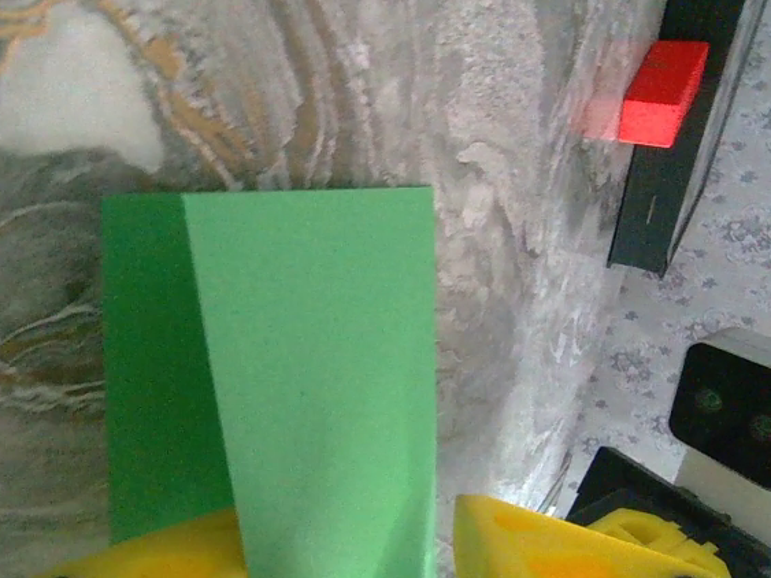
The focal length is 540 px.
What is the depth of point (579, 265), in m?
0.348
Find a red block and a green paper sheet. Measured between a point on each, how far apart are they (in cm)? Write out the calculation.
Red block: at (660, 96), depth ≈ 29.9 cm
Green paper sheet: at (314, 282), depth ≈ 7.7 cm
Difference across the image ≈ 21.3 cm
Depth difference = 29.9 − 7.7 = 22.2 cm
Straight-line distance = √(difference across the image² + depth difference²) = √(21.3² + 22.2²) = 30.8 cm
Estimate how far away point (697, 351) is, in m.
0.186
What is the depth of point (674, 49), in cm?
31.4
